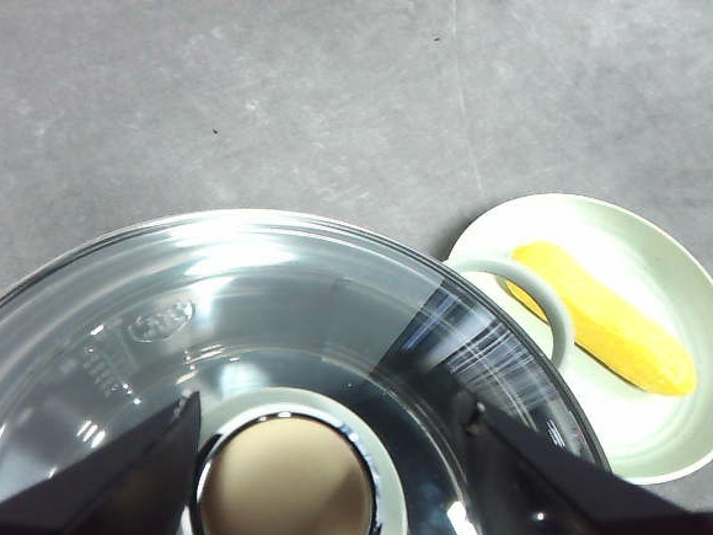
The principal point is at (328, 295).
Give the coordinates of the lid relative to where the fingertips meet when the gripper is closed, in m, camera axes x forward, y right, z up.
(0.102, -0.025, 0.023)
